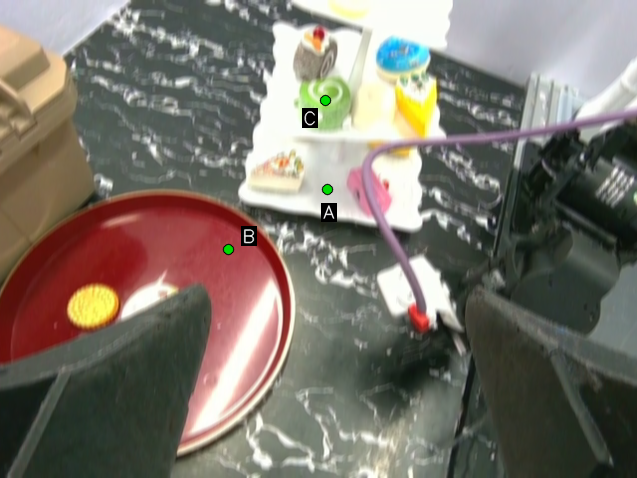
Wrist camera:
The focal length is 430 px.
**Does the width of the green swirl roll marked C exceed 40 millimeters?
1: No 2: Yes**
2

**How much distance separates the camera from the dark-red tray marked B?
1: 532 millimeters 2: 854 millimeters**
1

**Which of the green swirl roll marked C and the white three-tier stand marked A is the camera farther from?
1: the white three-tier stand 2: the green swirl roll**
1

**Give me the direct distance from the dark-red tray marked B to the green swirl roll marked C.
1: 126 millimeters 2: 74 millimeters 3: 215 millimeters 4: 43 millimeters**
3

